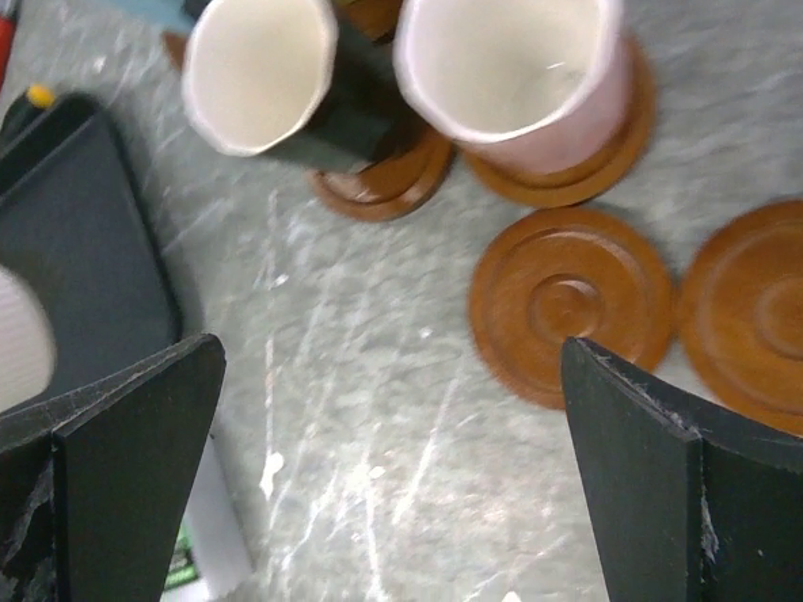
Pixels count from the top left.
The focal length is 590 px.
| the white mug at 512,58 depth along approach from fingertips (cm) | 19.1 |
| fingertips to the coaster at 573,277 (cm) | 19.2 |
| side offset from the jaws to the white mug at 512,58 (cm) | 5.4 right |
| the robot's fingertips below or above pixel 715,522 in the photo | above |
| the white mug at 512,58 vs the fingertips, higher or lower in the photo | higher |
